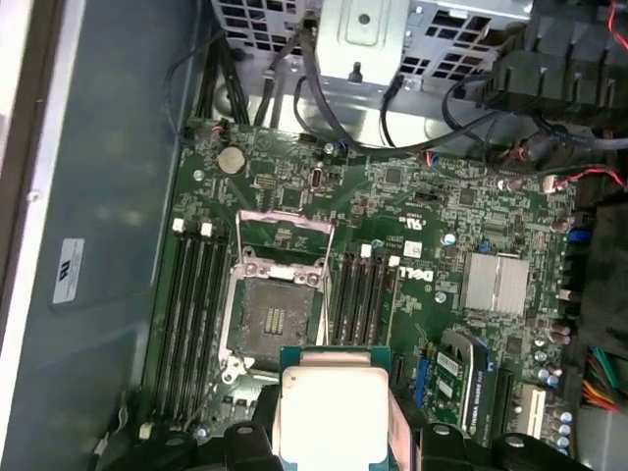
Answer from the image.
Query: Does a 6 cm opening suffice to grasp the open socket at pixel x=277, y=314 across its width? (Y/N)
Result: N
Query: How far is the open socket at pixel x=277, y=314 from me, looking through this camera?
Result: It's about 0.290 m away.
